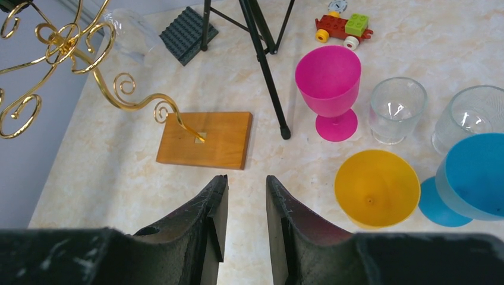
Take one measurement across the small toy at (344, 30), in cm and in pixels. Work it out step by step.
Physical size ~ 10.9 cm
Endpoints: (316, 27), (372, 34)
Size in the image = sqrt((372 - 316)**2 + (34 - 27)**2) = 56 px
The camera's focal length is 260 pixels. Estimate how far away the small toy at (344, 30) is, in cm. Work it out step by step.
Distance = focal length * physical size / size in the image = 260 * 10.9 / 56 = 50.6 cm
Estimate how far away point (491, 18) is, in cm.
44.0
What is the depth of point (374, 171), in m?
0.309
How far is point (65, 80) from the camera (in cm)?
81.1
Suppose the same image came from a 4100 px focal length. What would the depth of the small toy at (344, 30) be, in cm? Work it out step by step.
Distance = focal length * physical size / size in the image = 4100 * 10.9 / 56 = 798.0 cm
